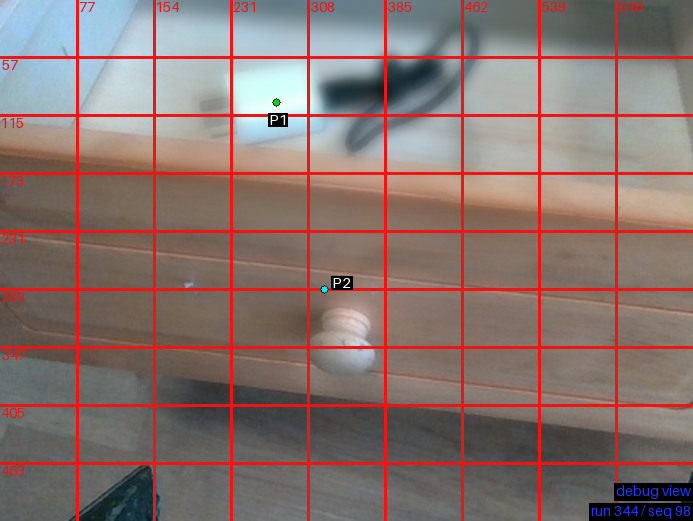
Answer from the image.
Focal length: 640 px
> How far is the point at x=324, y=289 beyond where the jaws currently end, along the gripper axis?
approximately 5.0 inches
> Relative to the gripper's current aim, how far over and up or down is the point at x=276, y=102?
left by 1.9 inches / up by 0.4 inches
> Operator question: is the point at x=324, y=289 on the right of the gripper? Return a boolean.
false
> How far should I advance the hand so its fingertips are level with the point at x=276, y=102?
approximately 10.3 inches
